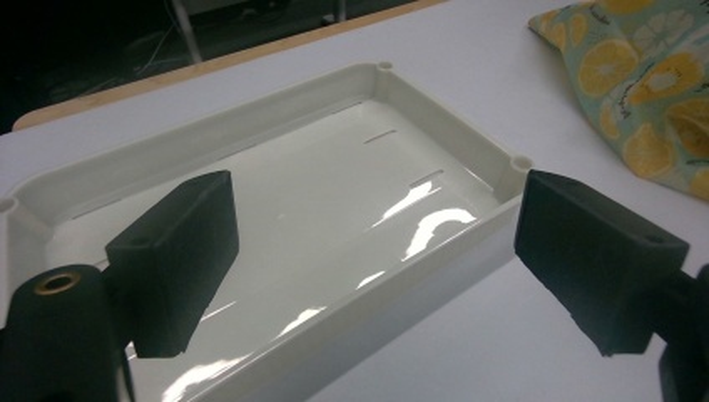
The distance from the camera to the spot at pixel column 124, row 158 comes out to 27.6 cm.
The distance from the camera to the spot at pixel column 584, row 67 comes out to 33.7 cm.
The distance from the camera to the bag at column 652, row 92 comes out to 27.4 cm.
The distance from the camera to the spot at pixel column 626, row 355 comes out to 20.8 cm.
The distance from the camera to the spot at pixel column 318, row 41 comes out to 46.9 cm.
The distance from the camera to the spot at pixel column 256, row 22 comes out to 203.7 cm.
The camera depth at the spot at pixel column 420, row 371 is 20.3 cm.
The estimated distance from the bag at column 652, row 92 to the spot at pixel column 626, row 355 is 19.7 cm.
